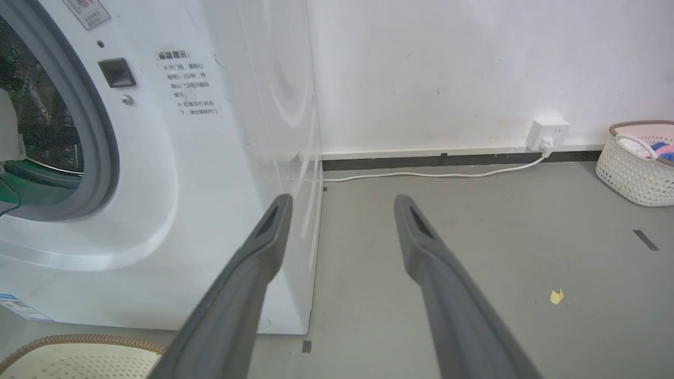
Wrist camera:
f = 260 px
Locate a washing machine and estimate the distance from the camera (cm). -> (158,184), 27 cm
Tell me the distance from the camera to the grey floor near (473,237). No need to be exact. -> 63 cm
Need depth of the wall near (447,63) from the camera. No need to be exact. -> 65 cm
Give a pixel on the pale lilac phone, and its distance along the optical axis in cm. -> not in the image
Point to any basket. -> (79,348)
